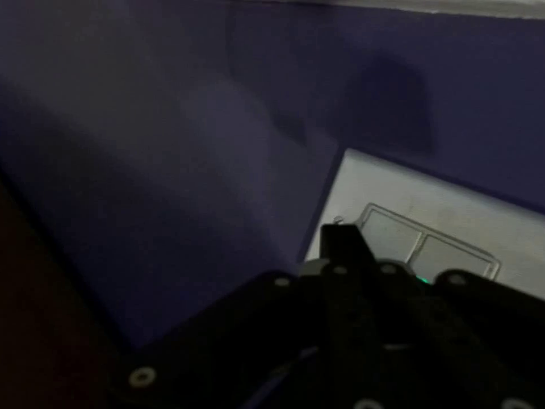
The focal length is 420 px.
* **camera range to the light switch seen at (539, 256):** 6 in.
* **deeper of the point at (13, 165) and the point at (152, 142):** The point at (13, 165).
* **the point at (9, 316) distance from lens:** 14 in.
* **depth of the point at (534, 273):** 6 in.
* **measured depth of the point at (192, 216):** 13 in.
